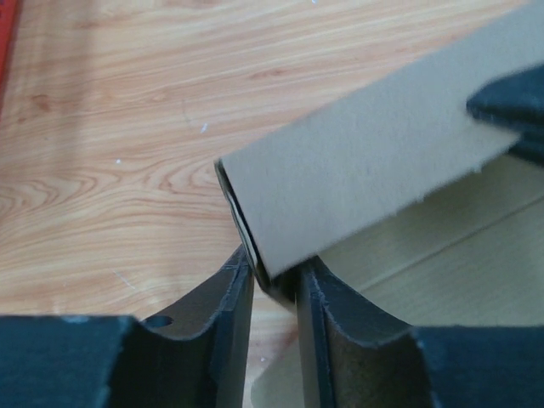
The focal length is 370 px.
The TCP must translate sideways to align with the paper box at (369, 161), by 0.030 meters right.
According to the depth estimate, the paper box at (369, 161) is 0.117 meters from the camera.
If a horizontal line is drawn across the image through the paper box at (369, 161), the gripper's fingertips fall below it.
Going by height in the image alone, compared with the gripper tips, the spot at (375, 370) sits lower.
